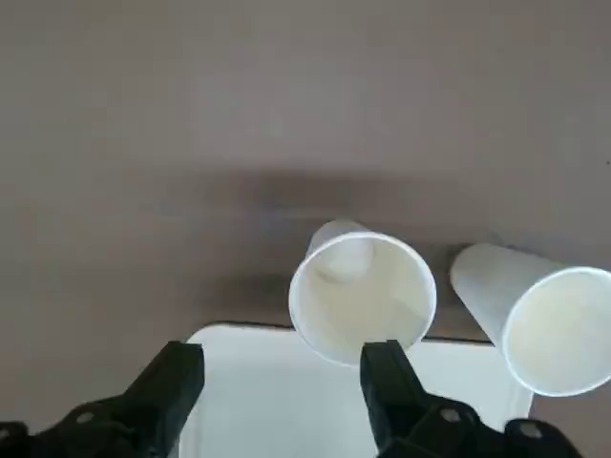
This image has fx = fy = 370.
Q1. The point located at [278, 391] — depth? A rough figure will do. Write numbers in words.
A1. Thirteen inches.

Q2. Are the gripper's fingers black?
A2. Yes, the gripper's fingers are black.

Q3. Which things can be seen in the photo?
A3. Two white cups, a white tray-like object and two black gripper fingers.

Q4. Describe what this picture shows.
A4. Two white cups and a white tray-like object with rounded corners are on a brownish-grey surface, with the black fingers of a gripper at the bottom edge.

